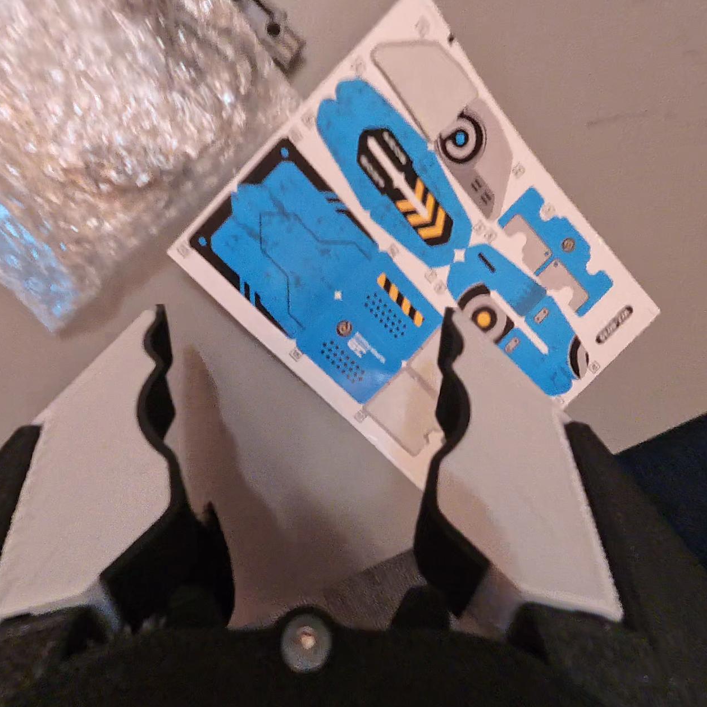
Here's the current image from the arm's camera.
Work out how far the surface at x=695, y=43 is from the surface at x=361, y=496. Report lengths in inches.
9.2 inches
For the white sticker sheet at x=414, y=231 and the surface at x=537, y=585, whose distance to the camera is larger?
the white sticker sheet at x=414, y=231
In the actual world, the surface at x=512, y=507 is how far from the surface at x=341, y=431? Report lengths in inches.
5.0 inches
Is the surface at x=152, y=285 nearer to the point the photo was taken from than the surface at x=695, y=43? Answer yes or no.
yes
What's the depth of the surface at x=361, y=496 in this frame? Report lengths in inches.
8.1 inches
